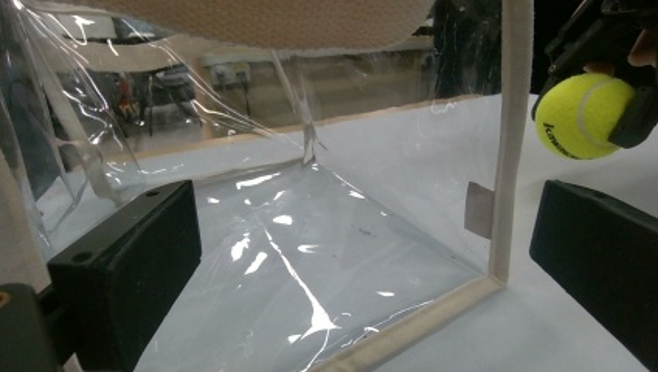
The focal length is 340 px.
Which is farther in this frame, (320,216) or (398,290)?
(320,216)

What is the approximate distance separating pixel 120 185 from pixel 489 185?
0.273 m

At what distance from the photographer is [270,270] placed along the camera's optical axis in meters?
0.220

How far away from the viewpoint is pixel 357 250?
0.236 metres

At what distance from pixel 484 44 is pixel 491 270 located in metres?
0.127

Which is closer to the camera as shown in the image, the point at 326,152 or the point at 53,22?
the point at 53,22

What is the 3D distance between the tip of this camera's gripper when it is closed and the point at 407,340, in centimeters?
9.6

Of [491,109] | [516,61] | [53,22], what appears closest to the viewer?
[516,61]

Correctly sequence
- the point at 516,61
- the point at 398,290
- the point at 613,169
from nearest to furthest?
the point at 516,61, the point at 398,290, the point at 613,169

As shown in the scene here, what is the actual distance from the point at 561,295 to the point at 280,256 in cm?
17.2

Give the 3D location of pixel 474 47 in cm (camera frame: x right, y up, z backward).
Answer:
(7.5, 7.2, -17.3)

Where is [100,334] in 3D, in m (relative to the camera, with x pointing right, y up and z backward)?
(-0.040, -0.026, -0.058)

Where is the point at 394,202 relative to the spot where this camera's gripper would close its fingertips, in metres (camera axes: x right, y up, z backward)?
(0.048, -0.012, -0.188)

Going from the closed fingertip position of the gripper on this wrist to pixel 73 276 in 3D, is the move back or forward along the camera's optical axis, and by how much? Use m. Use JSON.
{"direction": "back", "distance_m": 0.056}

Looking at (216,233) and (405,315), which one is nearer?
(405,315)

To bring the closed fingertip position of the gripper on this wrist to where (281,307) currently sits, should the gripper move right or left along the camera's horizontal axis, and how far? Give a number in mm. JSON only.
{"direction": "left", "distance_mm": 37}

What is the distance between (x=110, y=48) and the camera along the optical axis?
0.920ft

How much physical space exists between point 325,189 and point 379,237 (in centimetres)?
9.3

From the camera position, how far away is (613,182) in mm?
334

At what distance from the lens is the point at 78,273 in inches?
2.19

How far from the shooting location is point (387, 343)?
6.48 inches

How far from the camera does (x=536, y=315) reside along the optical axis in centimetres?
17.8

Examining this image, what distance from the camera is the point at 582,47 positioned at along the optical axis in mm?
281

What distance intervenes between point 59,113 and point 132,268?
0.777 ft

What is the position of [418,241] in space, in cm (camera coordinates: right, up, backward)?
(6.4, -4.0, -24.4)

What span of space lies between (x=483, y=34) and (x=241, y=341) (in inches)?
7.71

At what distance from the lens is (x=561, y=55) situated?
30.3 centimetres
